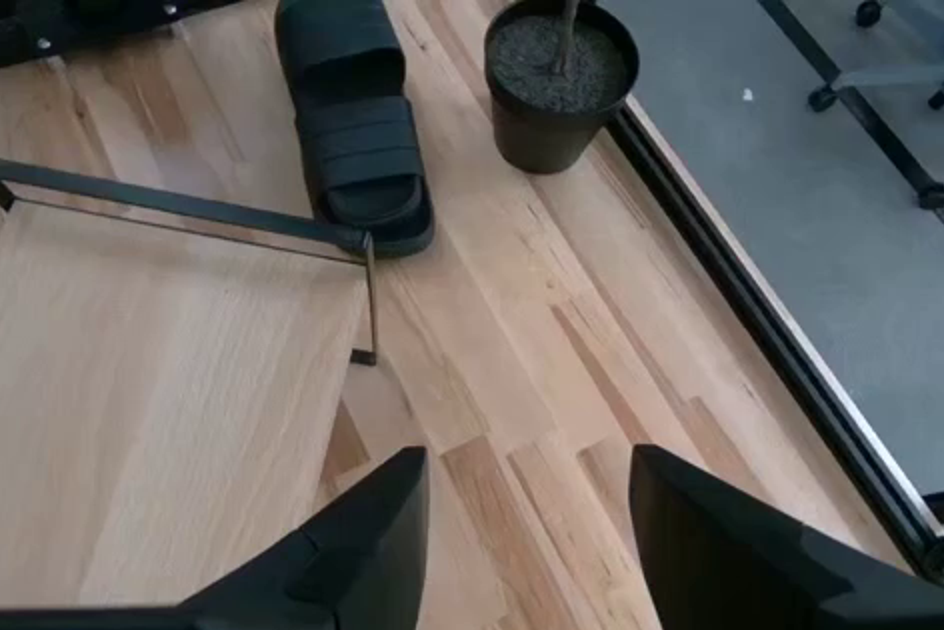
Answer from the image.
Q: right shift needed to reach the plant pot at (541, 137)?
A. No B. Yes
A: B
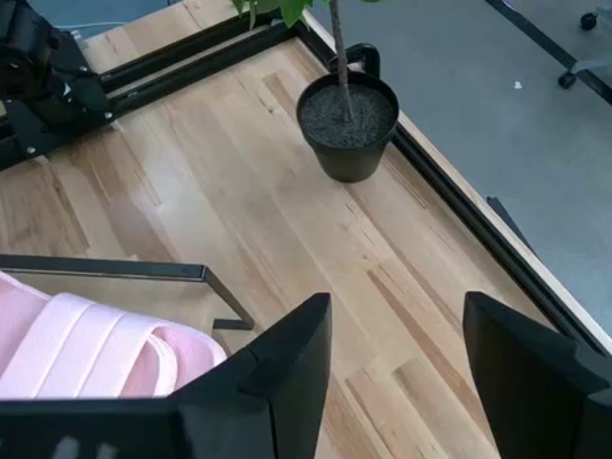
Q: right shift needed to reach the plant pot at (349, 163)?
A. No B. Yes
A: A
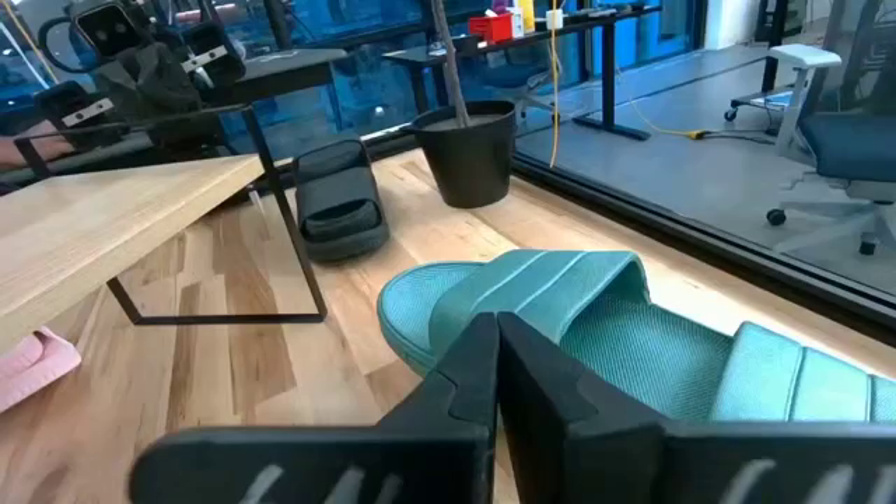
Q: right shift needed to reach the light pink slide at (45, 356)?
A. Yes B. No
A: B
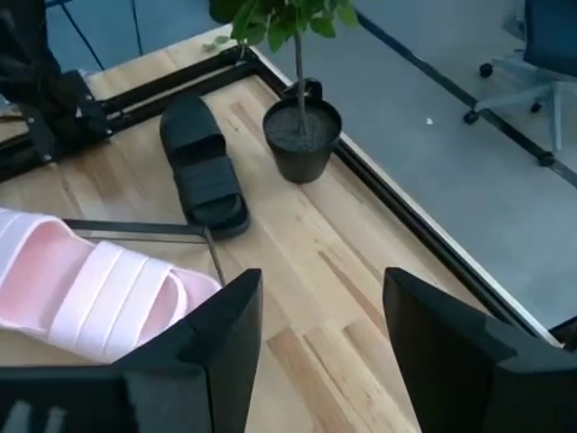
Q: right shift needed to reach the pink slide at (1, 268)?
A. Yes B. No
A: B
